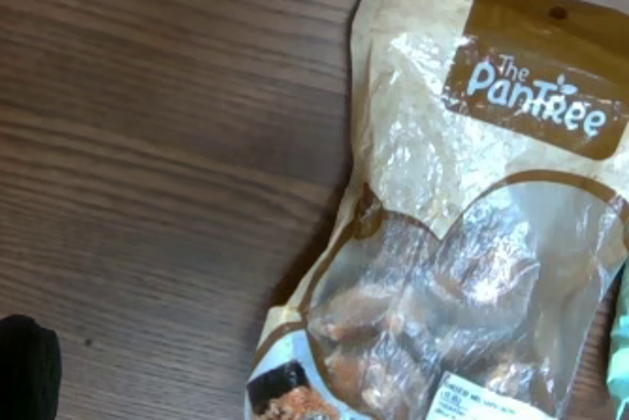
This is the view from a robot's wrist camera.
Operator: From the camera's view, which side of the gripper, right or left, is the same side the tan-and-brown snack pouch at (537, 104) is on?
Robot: right
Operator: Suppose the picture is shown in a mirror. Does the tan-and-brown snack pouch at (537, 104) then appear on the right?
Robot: no
